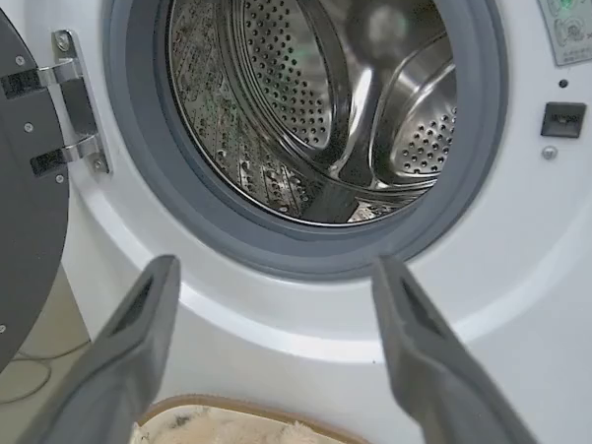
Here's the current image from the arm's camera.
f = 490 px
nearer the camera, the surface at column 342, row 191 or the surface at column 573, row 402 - the surface at column 573, row 402
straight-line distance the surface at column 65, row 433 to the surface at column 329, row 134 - 74.6 centimeters
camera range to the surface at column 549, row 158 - 32.1 centimeters
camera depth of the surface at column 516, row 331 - 37.1 centimeters
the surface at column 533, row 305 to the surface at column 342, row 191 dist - 45.4 centimeters
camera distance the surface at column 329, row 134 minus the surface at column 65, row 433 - 72.1 centimeters
